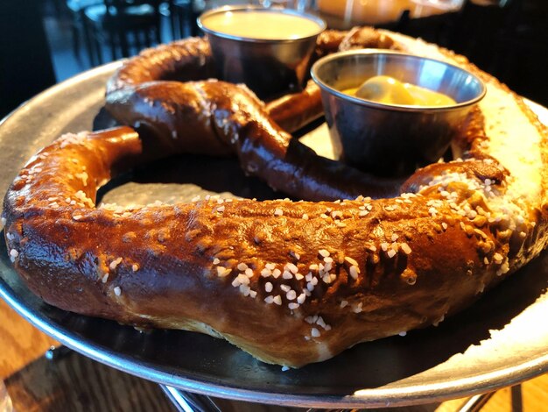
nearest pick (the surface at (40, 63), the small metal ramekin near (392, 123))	The small metal ramekin near (392, 123).
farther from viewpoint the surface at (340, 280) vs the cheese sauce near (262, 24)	The cheese sauce near (262, 24).
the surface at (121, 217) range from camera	22.3 cm.
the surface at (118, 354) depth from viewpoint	21.4 cm.
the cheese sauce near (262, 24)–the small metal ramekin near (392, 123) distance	11.5 cm.
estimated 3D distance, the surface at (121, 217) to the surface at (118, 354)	4.3 cm.
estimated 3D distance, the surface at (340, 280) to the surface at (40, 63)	29.4 cm.
